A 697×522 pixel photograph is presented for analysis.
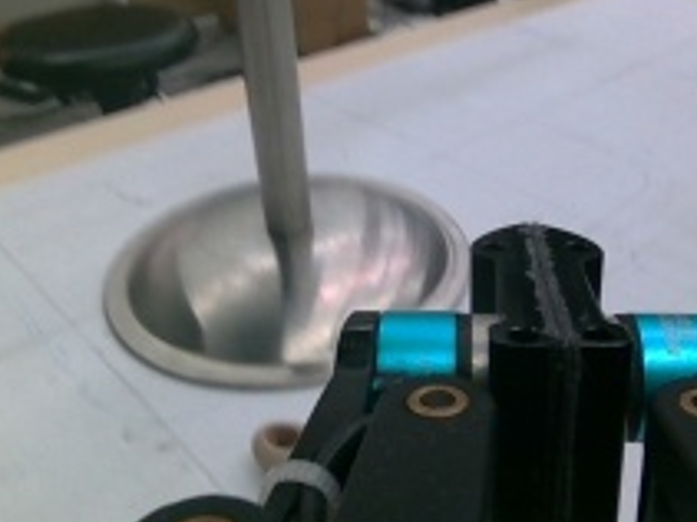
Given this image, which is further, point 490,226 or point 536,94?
point 536,94

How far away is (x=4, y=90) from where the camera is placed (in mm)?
2241

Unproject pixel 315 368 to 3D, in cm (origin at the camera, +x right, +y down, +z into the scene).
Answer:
(-1.0, 3.7, 25.5)

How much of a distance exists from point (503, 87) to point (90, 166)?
254mm

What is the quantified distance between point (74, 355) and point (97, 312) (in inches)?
0.97

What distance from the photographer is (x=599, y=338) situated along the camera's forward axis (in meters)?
0.073

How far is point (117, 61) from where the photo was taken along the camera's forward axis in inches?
46.74

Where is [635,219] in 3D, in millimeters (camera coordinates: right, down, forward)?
(136, -19, 322)

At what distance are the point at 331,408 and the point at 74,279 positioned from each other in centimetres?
26.5

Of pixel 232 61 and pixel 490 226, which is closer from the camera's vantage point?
pixel 490 226

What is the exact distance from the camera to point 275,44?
256 millimetres

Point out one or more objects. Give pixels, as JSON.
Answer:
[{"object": "ladle handle", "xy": [285, 441]}]

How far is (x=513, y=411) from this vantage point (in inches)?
2.84

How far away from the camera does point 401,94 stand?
46.2 cm

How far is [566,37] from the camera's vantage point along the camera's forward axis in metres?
0.546

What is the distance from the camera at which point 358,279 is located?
291 mm

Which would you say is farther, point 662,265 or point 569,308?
point 662,265

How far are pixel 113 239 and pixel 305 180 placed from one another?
99mm
